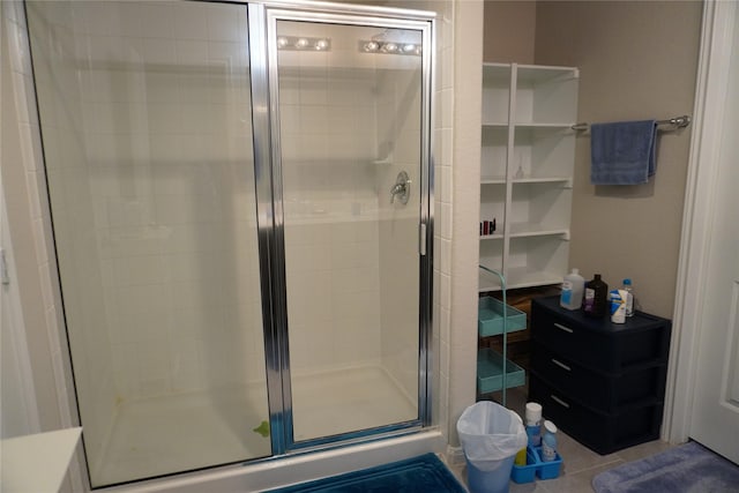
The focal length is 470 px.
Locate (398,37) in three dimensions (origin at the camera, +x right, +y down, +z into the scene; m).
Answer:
(0.13, -0.94, 2.10)

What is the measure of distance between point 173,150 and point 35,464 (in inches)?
71.1

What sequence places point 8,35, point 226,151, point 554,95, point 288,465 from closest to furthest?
point 8,35
point 288,465
point 226,151
point 554,95

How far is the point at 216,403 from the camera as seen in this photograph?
2.46 meters

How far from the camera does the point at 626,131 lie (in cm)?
236

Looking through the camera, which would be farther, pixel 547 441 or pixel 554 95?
pixel 554 95

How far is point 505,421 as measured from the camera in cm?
206

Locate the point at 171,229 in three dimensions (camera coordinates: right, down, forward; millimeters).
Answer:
(-1044, -91, 2463)

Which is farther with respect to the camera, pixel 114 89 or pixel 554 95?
pixel 554 95

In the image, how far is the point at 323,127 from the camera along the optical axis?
270cm

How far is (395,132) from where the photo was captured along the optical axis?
245 centimetres

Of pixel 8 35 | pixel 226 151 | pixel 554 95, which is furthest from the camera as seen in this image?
pixel 554 95

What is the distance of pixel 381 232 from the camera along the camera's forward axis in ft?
8.99

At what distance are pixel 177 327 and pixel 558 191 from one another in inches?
94.8

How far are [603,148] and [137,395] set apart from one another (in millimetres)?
2794

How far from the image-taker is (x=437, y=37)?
199 centimetres

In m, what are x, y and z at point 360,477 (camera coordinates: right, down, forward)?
(-0.04, 1.00, 2.03)

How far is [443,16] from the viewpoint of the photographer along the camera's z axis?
6.31 ft

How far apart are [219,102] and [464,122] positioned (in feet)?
4.13

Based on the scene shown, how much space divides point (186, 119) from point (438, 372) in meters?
1.80

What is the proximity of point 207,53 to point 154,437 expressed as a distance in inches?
73.2

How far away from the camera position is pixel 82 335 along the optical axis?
1.98 m
